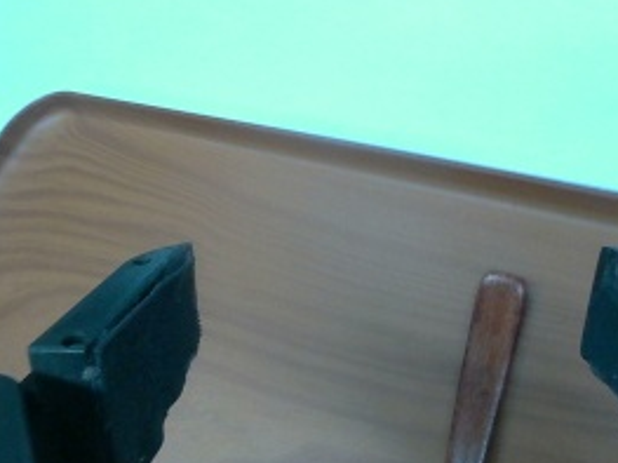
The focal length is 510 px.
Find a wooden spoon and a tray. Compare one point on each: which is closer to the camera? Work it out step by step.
Wooden spoon: at (496, 313), depth ~ 18.0 cm
Tray: at (348, 233), depth ~ 21.4 cm
Comparison: 18.0 < 21.4
Closer to the camera: wooden spoon
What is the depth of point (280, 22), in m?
0.294
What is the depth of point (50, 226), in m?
0.269
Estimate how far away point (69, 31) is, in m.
0.357
